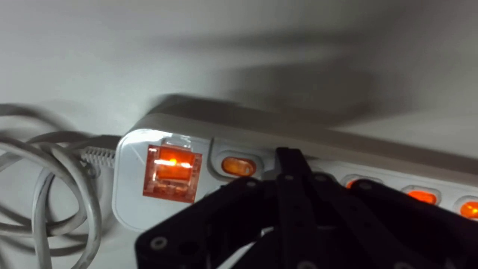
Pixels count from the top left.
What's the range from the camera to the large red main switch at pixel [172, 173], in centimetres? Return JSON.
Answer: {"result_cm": 17.2}
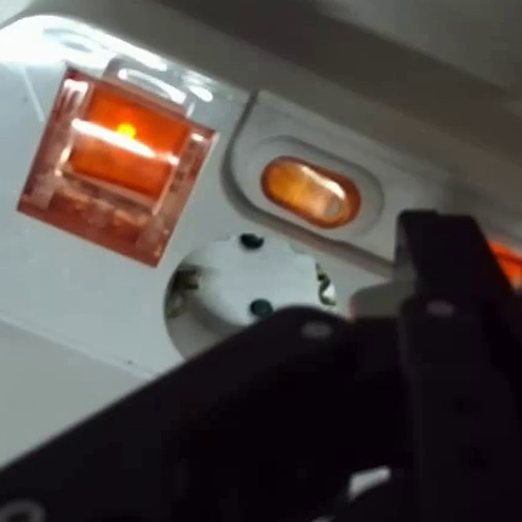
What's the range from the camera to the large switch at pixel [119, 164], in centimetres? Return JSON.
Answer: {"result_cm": 18.7}
